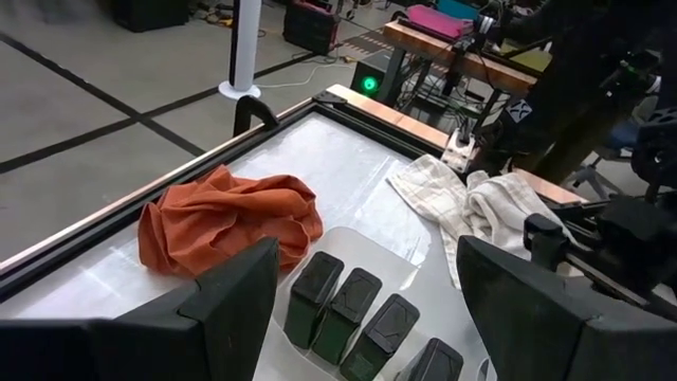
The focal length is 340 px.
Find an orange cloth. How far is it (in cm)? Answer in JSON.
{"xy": [213, 215], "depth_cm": 37.3}
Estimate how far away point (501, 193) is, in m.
0.51
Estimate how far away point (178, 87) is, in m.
2.39
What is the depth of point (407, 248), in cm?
49.5
